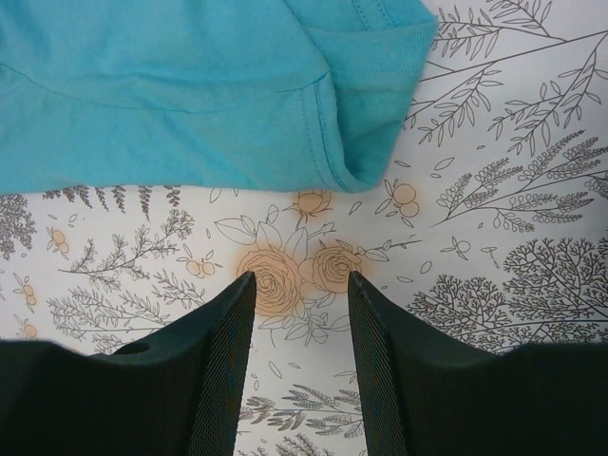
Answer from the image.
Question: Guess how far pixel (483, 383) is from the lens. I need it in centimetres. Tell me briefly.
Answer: Around 4.2 cm.

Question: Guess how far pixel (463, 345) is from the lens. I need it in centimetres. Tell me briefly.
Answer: Around 7.9 cm.

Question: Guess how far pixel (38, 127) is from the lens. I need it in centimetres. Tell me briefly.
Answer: Around 21.6 cm.

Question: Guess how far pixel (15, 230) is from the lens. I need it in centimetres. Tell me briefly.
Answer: Around 26.2 cm.

